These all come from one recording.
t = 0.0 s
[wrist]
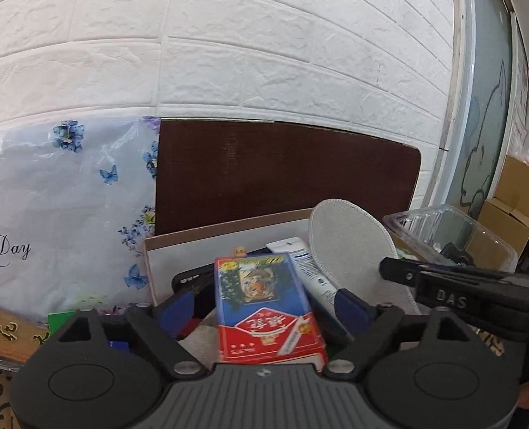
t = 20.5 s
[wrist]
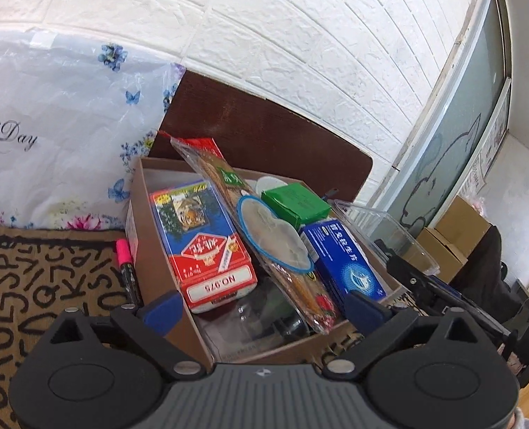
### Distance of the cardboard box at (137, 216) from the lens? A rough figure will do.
259 mm

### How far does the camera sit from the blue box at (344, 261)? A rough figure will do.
251 mm

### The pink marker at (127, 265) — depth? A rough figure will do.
270 mm

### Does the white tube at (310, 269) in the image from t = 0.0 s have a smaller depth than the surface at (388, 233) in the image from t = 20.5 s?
yep

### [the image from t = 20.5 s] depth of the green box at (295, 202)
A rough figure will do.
283 mm

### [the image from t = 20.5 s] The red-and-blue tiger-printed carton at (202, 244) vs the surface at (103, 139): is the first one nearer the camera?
yep

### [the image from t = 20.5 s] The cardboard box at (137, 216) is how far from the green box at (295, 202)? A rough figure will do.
173 mm

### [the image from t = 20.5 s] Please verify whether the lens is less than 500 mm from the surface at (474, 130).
nope

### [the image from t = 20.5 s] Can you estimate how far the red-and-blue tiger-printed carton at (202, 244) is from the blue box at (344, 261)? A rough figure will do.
142 mm

